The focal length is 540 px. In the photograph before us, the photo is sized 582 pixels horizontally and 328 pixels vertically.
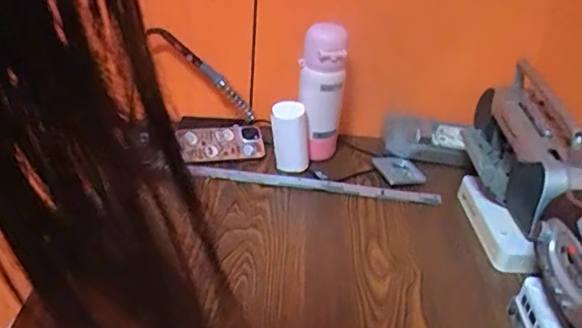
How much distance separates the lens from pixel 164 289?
24.10 inches

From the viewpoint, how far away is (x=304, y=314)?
65.4cm

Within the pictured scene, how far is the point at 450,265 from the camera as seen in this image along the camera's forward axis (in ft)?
2.539

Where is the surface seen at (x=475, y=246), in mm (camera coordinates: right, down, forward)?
(271, 122, 788)

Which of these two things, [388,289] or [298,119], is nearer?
[388,289]

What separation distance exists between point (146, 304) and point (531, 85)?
2.153 ft

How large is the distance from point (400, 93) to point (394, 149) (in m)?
0.521

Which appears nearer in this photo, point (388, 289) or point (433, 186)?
point (388, 289)

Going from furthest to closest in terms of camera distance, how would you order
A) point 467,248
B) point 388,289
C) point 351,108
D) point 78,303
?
point 351,108
point 467,248
point 388,289
point 78,303

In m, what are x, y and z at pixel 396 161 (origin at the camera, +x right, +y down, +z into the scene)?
(0.175, -0.004, 0.891)

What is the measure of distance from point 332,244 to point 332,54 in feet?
0.910

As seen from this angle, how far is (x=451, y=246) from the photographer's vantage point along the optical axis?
2.650ft

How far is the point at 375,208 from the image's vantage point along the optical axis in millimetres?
824

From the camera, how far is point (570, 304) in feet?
1.673

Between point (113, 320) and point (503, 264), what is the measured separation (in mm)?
493

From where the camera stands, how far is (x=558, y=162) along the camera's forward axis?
2.258ft

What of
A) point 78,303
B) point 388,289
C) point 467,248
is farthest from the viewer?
point 467,248

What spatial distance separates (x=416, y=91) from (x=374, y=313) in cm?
78.6

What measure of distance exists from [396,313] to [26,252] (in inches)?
17.26

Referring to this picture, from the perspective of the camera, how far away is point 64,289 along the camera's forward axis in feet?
1.905

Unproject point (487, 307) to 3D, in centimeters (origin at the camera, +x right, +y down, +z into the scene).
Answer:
(24.9, 18.1, 67.6)

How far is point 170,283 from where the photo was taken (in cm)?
61.8
